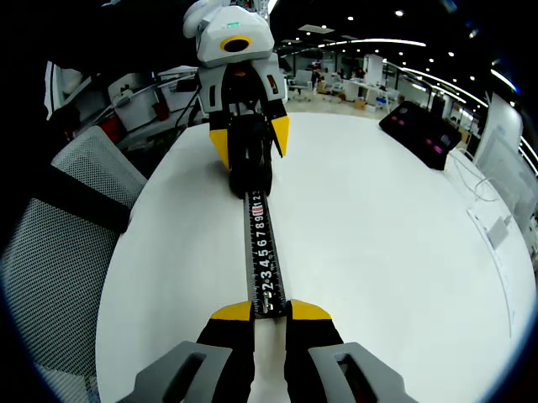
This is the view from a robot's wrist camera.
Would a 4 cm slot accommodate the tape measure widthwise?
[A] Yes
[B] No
A
